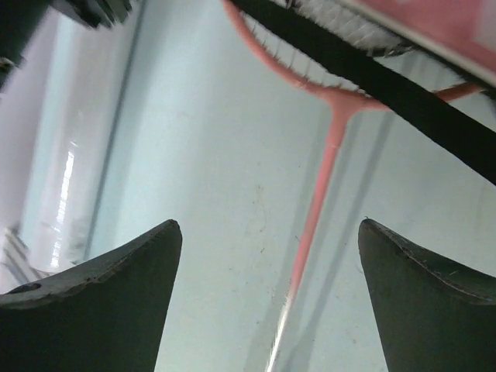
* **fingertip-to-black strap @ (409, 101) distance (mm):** 87
